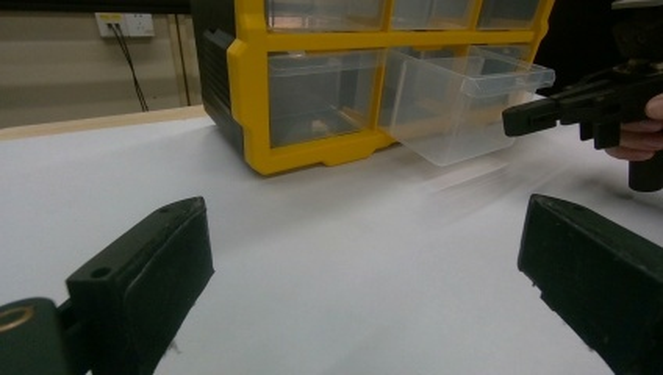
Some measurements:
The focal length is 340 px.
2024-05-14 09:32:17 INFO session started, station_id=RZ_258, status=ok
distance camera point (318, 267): From the lens, point (318, 267) is about 222 millimetres away.
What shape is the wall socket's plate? The wall socket's plate is rectangular.
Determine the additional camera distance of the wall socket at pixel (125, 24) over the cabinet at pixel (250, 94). The range offset of the wall socket at pixel (125, 24) beyond the cabinet at pixel (250, 94) is 868 millimetres.
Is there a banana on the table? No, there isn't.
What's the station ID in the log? RZ_258
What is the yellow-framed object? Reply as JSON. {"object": "drawer cabinet"}
